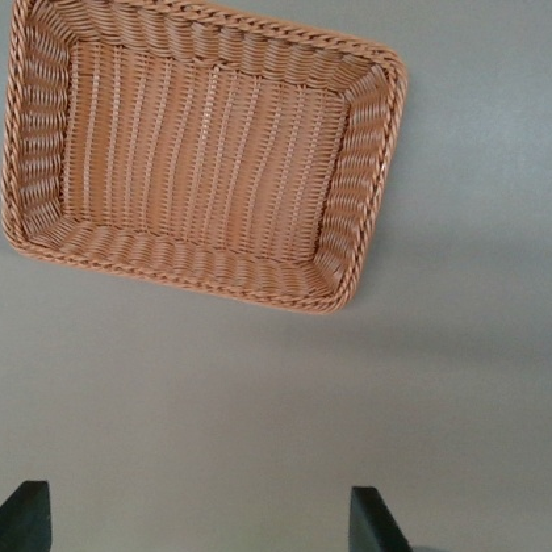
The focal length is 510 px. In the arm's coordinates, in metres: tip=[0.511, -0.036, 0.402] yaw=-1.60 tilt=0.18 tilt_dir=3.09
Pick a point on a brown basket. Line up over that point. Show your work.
Brown basket: at (197, 145)
Going straight down, the gripper lands at: (223, 291)
Gap right in the image ≈ -0.023 m
Gap up in the image ≈ 0.140 m
Image right, in the arm's axes = (cos(yaw), sin(yaw)) = (cos(-1.60), sin(-1.60)) = (-0.029, -1.000)
Image up, in the arm's axes = (-sin(yaw), cos(yaw)) = (1.000, -0.029)
Move = gap right · image right + gap up · image up = -0.023 · (-0.029, -1.000) + 0.140 · (1.000, -0.029) = (0.141, 0.019) m
Goal = tip + move = (0.511, -0.036) + (0.141, 0.019) = (0.652, -0.017) m
Distance to move = √(0.141² + 0.019²) = 0.142 m
Lined up to begin with (within 0.02 m)? 0.142 ≥ 0.02, so no
